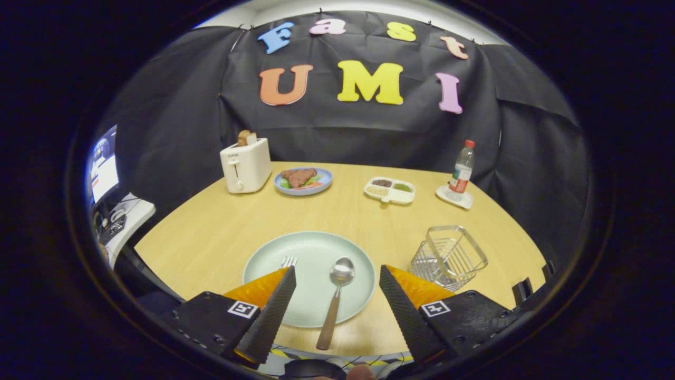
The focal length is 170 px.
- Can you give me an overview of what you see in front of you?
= A table is laid out with a pale green plate holding a fork and a spoon, and a wire basket sits to its right. Further back are a white toaster with bread in it, a plate of food, a small divided tray and a bottle with a red cap. Colourful letters hang on the dark curtain behind the table, and two gripper fingers reach in from the bottom.
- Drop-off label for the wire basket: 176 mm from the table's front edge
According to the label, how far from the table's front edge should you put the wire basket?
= The label says the wire basket should go 176 mm from the table's front edge.
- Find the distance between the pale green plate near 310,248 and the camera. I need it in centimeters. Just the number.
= 28.6
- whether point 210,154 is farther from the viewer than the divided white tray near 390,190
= Yes
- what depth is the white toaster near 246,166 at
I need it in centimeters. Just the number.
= 43.2
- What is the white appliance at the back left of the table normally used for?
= It is normally used for toasting slices of bread.
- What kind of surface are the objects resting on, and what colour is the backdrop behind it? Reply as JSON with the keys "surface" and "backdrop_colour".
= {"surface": "light wooden table", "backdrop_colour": "black"}
